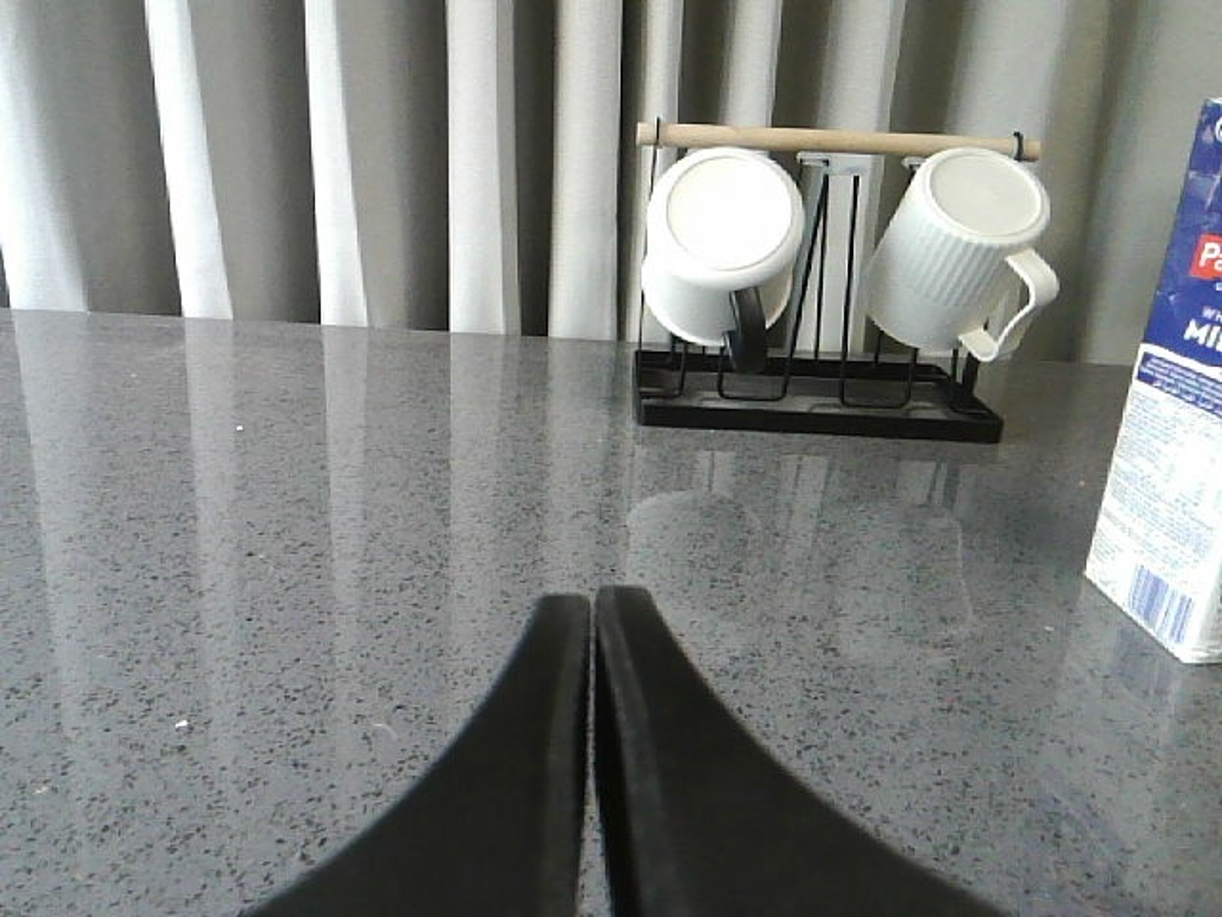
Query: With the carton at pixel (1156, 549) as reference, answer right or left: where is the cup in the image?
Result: left
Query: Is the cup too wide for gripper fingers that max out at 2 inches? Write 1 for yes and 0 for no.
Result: 1
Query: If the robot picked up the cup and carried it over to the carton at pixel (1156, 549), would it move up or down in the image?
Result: down
